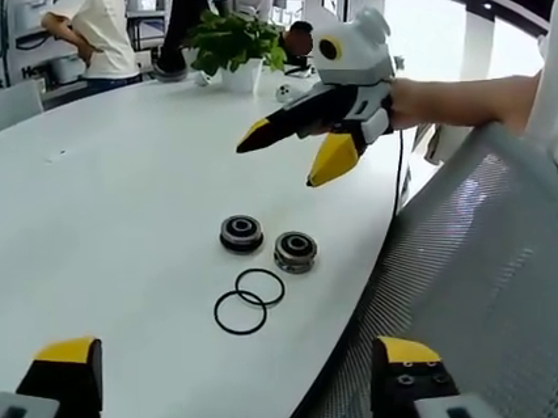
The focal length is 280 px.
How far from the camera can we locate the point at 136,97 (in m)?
0.837

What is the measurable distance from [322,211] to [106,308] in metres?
0.270

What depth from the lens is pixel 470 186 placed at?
10.18 inches

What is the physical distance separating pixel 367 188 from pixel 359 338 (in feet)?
0.844

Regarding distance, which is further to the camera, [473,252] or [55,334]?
[473,252]

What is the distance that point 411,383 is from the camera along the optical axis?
2.78 inches

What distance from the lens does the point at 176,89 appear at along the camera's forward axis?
93.7 centimetres

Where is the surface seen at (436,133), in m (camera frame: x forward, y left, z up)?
(0.903, -0.607, 0.288)

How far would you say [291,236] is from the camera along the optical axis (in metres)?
0.278

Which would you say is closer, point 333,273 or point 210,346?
point 210,346

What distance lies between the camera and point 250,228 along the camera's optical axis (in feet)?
0.920

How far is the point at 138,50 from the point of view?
2277 mm

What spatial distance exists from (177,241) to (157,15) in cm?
267.1

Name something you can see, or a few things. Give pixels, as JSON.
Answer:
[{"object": "mesh chair", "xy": [487, 332]}]

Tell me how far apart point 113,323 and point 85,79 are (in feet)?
4.485

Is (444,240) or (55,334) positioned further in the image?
(444,240)

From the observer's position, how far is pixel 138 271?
23.5 cm

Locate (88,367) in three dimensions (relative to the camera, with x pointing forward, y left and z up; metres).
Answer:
(0.067, 0.065, -0.056)
